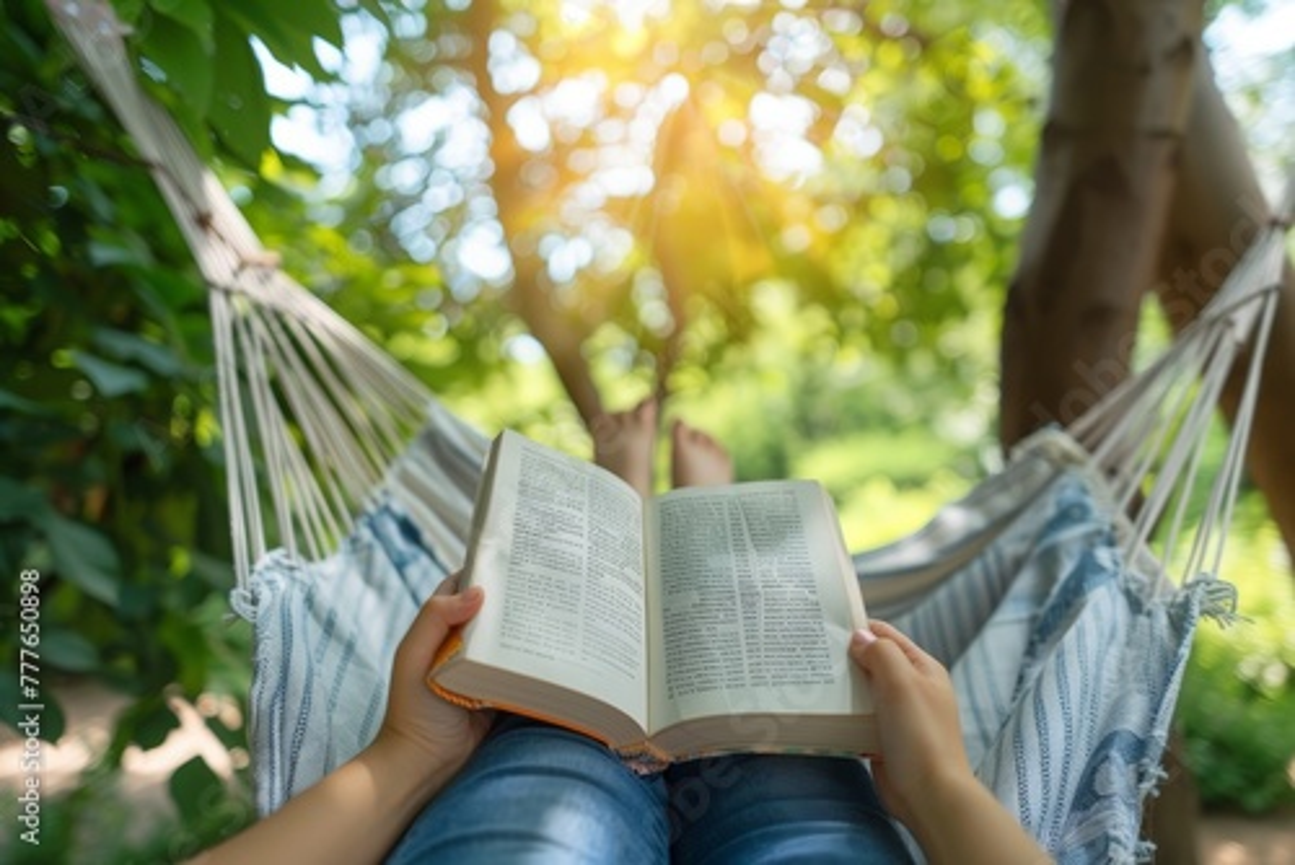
Q: How far from the camera would you say the open book is? Use millimetres. Leave out the unit.
A: 1051
Q: Find the distance between the book page near <563, 576> and the camera. Use millimetres. Leave out the unit.
A: 1017
Q: Report the depth value at pixel <1037, 389>. Use millimetres. Leave out the unit.
A: 1392
Q: Looking at this photo, is pixel <477, 721> or pixel <117, 464> farther from where the picture was taken?
A: pixel <117, 464>
Q: How far does the camera sit from pixel <281, 459>? Use millimetres. Leave out the unit.
A: 1263
